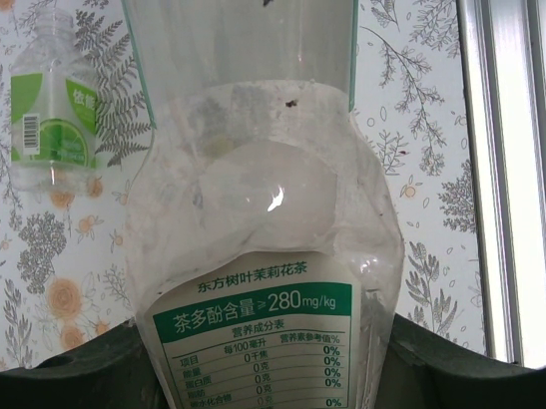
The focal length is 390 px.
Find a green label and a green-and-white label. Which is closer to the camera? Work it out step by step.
Green label: at (82, 99), depth ≈ 34.7 cm
Green-and-white label: at (260, 334), depth ≈ 8.1 cm
Comparison: 8.1 < 34.7
Answer: green-and-white label
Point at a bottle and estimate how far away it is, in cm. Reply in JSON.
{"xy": [53, 80], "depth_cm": 32.4}
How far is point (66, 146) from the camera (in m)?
0.331
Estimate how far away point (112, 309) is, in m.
0.375
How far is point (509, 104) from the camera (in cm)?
28.1
